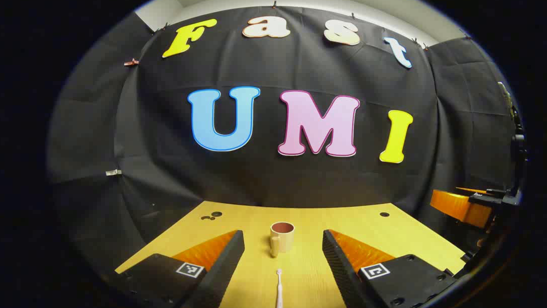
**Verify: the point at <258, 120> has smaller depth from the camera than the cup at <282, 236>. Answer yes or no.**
no

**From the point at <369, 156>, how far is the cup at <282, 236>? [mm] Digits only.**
547

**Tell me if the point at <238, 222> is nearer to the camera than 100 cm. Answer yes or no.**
yes

